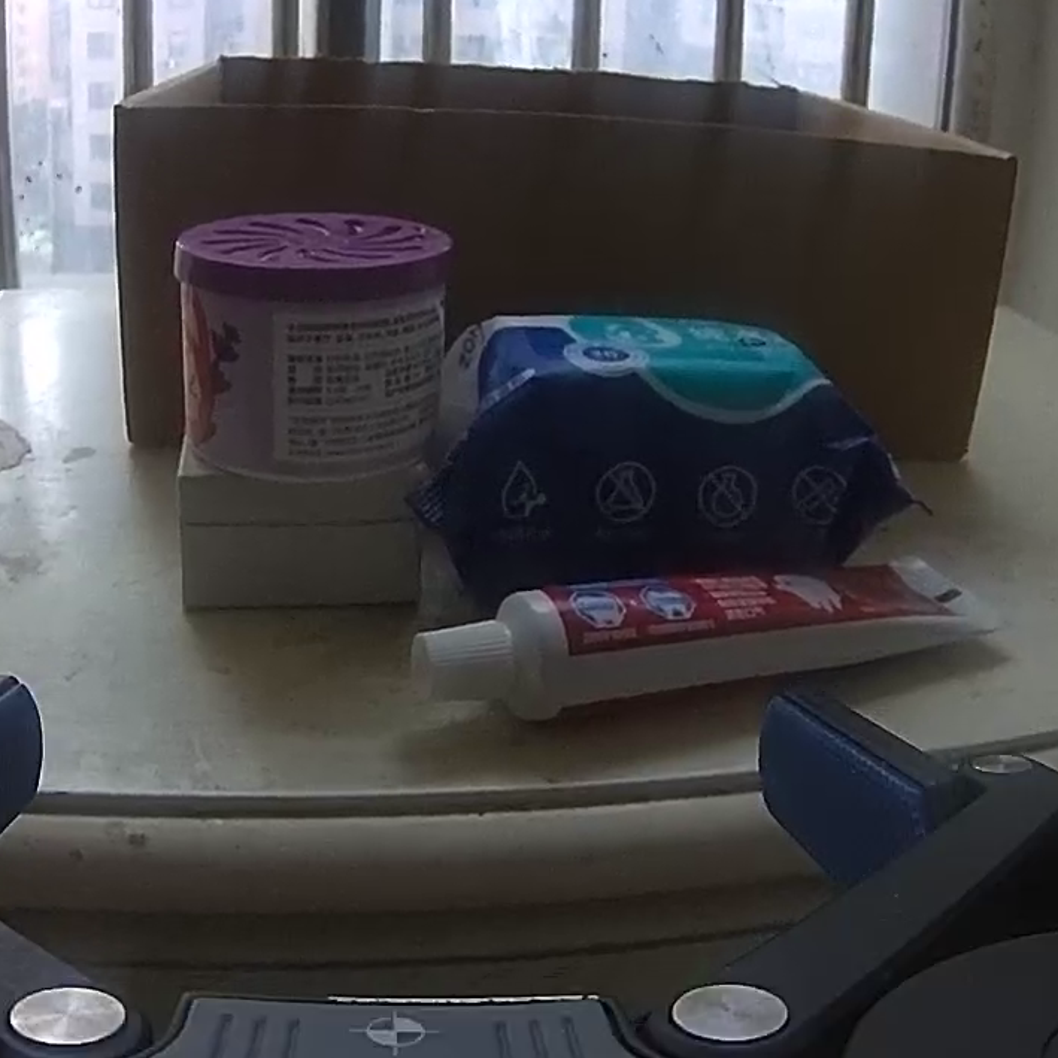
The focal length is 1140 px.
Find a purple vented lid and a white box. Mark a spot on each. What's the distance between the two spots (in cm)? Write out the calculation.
Purple vented lid: pixel (318, 252), depth ≈ 25.0 cm
White box: pixel (260, 542), depth ≈ 26.3 cm
Difference across the image ≈ 6.7 cm
Depth difference = 26.3 − 25.0 = 1.3 cm
Straight-line distance = √(difference across the image² + depth difference²) = √(6.7² + 1.3²) = 6.8 cm
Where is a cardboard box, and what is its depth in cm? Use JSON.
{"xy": [857, 232], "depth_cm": 34.9}
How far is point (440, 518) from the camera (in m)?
0.266
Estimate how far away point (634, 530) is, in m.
0.269
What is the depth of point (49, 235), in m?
0.928
